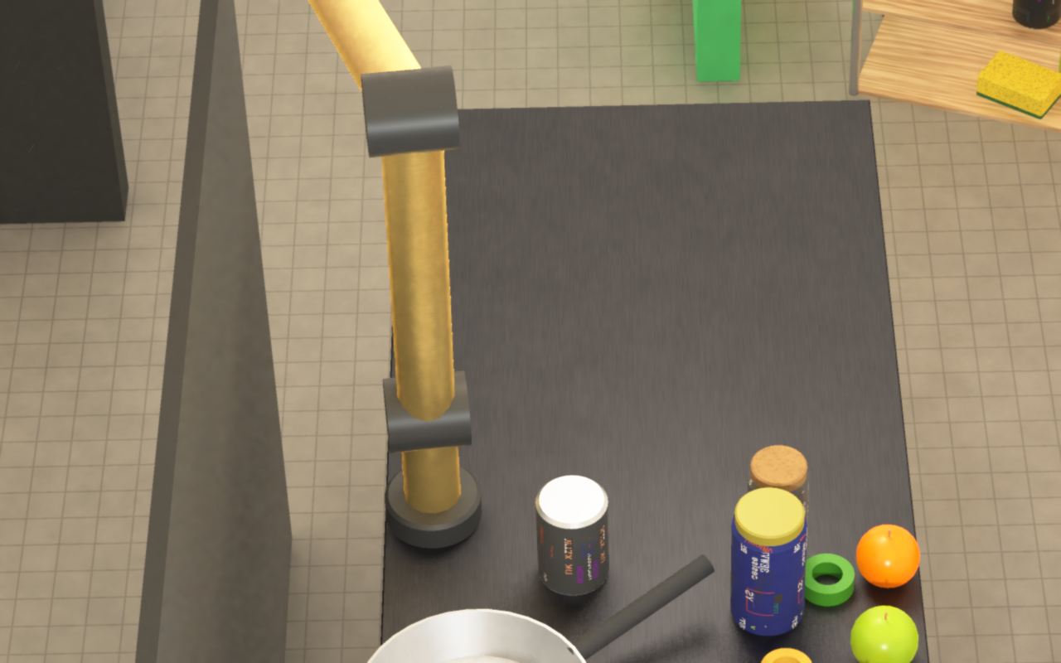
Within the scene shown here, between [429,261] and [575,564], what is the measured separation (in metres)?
0.407

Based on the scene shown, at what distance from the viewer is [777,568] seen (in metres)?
3.649

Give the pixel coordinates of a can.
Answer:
(572, 534)

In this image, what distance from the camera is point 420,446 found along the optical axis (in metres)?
3.733

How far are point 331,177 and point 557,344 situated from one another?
140.7cm

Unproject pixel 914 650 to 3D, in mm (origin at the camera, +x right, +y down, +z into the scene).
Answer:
(386, 321, 3662)

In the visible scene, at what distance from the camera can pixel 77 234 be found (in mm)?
5313

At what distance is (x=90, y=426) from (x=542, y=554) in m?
1.427

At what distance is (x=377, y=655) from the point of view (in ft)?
12.022

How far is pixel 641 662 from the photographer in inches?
145.90

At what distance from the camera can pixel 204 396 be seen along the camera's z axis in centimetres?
381.8

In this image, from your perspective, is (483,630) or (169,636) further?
(483,630)

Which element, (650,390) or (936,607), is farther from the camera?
(936,607)

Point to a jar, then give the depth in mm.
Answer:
[768,562], 3641 mm

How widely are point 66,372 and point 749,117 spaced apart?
1.252 meters

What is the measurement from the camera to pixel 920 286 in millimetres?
5186

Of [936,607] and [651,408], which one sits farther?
[936,607]

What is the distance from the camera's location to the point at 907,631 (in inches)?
143.81

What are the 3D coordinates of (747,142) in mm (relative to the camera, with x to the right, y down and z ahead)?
(254, -221, 4274)
